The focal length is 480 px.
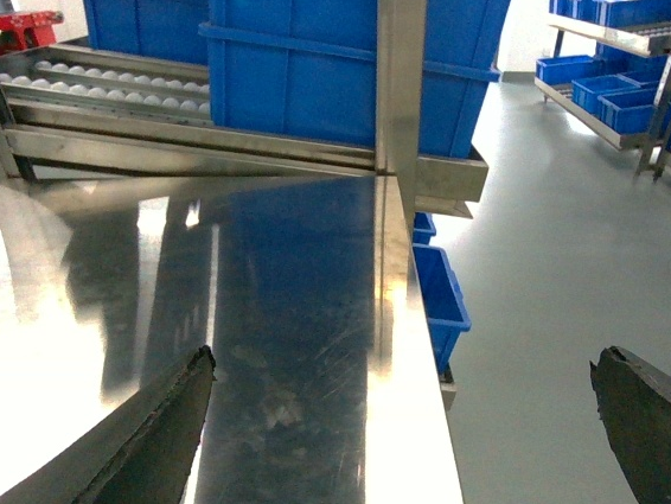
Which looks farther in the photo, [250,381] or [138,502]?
[250,381]

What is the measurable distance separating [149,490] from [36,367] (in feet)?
1.287

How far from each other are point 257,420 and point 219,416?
2.8cm

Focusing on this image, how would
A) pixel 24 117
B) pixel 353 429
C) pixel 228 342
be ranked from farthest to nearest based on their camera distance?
1. pixel 24 117
2. pixel 228 342
3. pixel 353 429

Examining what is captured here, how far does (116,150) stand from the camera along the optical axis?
76.7cm

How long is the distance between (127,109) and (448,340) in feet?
2.730

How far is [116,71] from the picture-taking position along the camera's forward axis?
1157 mm

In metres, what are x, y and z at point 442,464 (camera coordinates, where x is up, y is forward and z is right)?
(-0.141, 0.309, 0.071)

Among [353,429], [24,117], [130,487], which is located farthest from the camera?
[24,117]

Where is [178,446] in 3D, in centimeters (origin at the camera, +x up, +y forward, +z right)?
(-3.6, 9.0, -2.9)

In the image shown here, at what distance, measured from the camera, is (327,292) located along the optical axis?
48.7 centimetres

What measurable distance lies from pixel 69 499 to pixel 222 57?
31.50 inches

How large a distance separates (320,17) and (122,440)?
0.765 m

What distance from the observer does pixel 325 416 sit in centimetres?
34.7

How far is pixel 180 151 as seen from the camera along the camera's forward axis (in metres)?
0.772

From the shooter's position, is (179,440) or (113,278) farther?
(113,278)

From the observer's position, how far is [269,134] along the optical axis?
79.9cm

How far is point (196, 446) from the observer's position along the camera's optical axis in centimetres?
9.6

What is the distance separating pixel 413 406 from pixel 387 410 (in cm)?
2.0

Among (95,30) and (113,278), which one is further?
(95,30)

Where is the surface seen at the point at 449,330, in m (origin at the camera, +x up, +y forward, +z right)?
(-0.179, 1.068, 0.260)

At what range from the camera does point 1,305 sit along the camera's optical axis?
1.587ft

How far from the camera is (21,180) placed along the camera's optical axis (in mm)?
770
